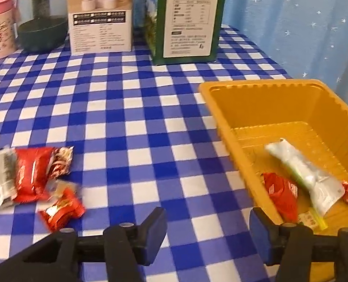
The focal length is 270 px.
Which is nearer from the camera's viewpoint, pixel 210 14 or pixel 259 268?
pixel 259 268

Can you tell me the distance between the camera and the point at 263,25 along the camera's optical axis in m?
0.791

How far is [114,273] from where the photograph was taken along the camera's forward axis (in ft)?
0.225

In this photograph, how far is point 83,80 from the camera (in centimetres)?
46.1

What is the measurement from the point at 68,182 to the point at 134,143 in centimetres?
10.3

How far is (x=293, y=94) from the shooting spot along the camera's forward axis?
1.262 feet

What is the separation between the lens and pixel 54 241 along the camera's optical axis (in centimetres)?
8.8

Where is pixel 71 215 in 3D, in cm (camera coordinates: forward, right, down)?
(26.1, -10.7, 7.5)

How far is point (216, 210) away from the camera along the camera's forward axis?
286mm

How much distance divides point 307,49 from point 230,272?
833mm

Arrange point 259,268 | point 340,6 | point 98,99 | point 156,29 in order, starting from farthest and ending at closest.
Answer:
point 340,6, point 156,29, point 98,99, point 259,268

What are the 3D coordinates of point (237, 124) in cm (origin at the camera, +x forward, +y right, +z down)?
(38.5, 9.1, -2.3)

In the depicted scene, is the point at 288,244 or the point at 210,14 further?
the point at 210,14

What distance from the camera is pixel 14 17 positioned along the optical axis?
1.755 ft

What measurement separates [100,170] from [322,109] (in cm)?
33.5

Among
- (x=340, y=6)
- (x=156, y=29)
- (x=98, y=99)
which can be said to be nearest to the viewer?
(x=98, y=99)

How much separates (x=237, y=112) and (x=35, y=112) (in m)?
0.307

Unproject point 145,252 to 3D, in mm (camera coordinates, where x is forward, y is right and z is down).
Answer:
(93, -11, 40)

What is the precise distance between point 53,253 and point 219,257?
19.4cm

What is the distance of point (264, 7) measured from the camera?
0.745 m

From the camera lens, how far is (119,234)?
3.66 inches

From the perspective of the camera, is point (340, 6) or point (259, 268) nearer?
point (259, 268)

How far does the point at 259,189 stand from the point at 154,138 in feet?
0.574
